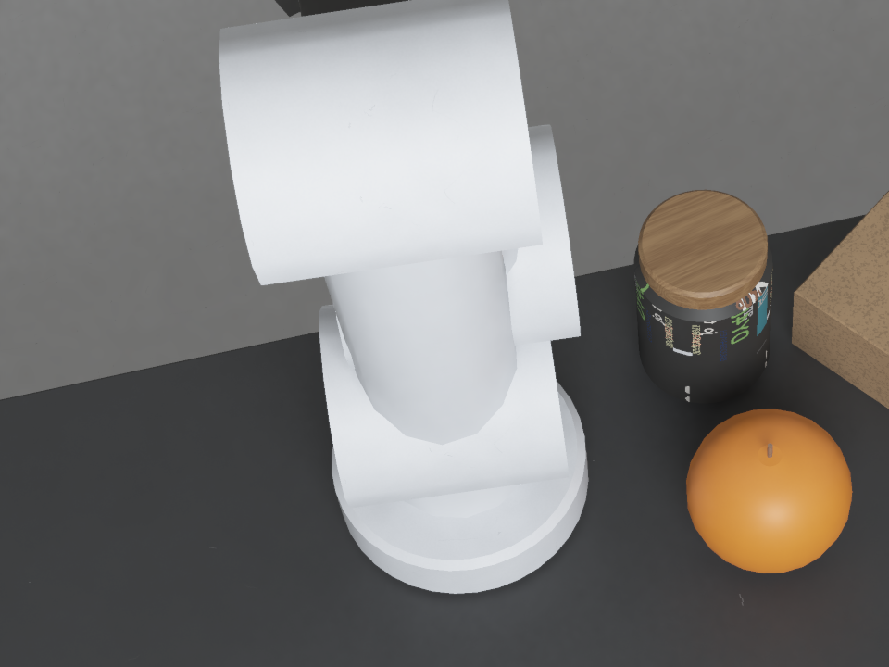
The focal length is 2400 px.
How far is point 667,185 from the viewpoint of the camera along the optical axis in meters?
2.199

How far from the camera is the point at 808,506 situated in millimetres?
1145

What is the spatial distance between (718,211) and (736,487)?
0.454ft

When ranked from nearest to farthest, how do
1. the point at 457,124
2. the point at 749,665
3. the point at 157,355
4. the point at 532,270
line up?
the point at 457,124 < the point at 532,270 < the point at 749,665 < the point at 157,355

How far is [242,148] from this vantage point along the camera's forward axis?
0.856 m

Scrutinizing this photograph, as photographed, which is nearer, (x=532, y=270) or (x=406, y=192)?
(x=406, y=192)

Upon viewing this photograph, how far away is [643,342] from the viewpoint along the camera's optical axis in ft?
4.049

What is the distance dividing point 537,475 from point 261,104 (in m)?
0.341

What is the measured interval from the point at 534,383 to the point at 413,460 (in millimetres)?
68

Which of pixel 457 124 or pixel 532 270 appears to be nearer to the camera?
pixel 457 124

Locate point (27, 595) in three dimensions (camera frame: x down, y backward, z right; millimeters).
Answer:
(135, -1235, -215)

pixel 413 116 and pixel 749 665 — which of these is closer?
pixel 413 116

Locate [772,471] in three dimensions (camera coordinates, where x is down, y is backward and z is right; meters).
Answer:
(0.066, -1.146, 0.157)

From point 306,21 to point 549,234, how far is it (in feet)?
0.687

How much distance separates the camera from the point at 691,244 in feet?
3.853

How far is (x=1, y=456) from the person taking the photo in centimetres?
127.9

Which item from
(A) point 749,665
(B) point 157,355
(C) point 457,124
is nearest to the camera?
(C) point 457,124

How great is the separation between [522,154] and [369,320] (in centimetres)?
15.1

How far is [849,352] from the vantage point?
122.4 cm

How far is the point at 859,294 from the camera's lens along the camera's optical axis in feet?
3.985

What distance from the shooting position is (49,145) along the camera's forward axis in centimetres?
229.3

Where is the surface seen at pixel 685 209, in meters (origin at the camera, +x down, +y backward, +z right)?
(-0.061, -1.185, 0.119)

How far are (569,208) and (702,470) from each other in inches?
41.26
